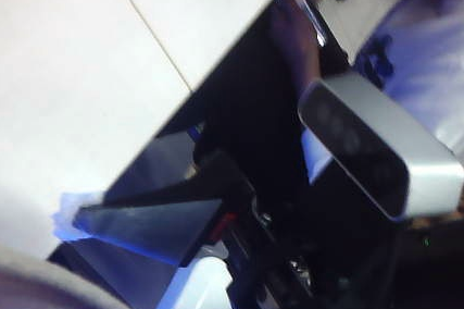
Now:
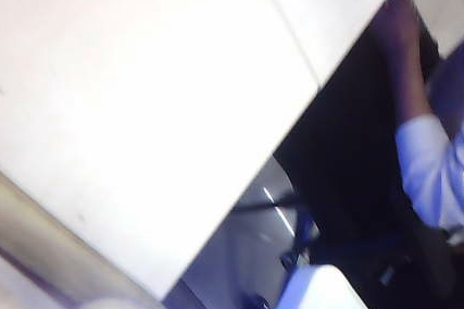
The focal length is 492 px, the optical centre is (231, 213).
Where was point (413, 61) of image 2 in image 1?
[314, 69]
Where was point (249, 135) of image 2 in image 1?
[115, 135]
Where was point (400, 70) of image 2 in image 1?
[302, 78]
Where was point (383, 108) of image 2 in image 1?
[290, 114]
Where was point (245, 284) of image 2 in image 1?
hidden
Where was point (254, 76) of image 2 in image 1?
[119, 81]
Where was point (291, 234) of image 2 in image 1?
hidden
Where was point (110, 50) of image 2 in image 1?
out of view
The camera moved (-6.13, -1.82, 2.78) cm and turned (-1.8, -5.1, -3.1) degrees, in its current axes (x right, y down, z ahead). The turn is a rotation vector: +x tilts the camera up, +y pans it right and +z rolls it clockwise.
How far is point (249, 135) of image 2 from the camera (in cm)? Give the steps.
Match in image 1: (115, 135)
Lens distortion: small
With the camera's turn undone = (115, 135) rotated by (1.8, 5.1, 3.1) degrees = (165, 116)
Shift in x = 165 − 249 = -84 px
Pixels from centre = 165 − 231 = -66 px
Depth = (focal length × move right − pixels from centre × move ahead) ÷ shift = (492 × (-6.13) − (-66) × 2.78) ÷ (-84) = (-3015.96 − (-183.48)) ÷ (-84) = -2832.48 ÷ (-84) = 33.7 cm
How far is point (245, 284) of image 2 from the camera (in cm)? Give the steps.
Match in image 1: hidden, so can't triangulate
Depth by eye ≈ 139.5 cm
